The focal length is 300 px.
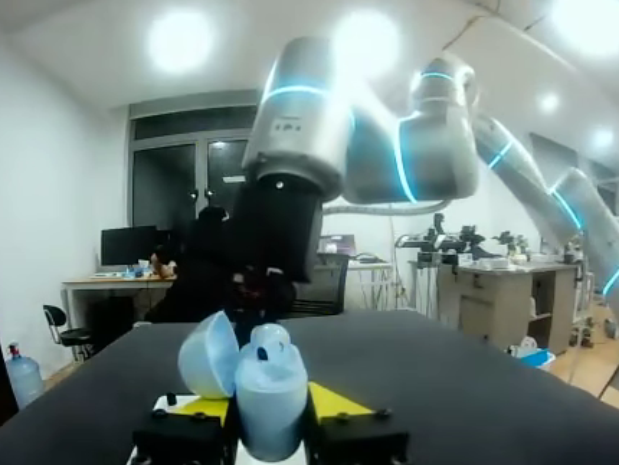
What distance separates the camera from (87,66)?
67.63 inches

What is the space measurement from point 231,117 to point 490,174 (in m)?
2.921

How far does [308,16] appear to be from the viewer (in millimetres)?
1790

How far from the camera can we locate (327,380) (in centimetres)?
34.7

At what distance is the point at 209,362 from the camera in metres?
0.093

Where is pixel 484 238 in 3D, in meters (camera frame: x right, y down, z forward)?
(1.276, 0.002, 1.944)

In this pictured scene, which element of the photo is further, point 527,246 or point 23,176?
point 527,246

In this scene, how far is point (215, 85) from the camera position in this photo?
2.602 meters

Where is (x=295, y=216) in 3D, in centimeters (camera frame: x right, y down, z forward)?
(-1.0, -1.2, 23.0)

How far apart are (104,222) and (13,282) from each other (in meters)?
1.316

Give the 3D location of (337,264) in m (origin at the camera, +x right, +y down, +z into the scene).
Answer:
(0.170, 0.188, 1.821)

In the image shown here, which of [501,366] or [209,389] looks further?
[501,366]

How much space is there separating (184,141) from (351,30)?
6.352ft

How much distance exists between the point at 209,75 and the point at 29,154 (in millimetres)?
1676

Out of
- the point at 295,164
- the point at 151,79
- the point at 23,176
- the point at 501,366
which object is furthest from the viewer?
the point at 151,79

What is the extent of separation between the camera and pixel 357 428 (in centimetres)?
7.3

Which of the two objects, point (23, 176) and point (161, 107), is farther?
point (161, 107)

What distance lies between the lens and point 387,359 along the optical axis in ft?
1.344

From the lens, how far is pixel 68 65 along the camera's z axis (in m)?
1.591

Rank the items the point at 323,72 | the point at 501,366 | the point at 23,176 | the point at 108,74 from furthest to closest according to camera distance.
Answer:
the point at 108,74
the point at 23,176
the point at 501,366
the point at 323,72

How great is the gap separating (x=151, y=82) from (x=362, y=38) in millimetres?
1862

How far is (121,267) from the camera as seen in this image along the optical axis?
223.6 cm

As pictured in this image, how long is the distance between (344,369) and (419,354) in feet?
0.415
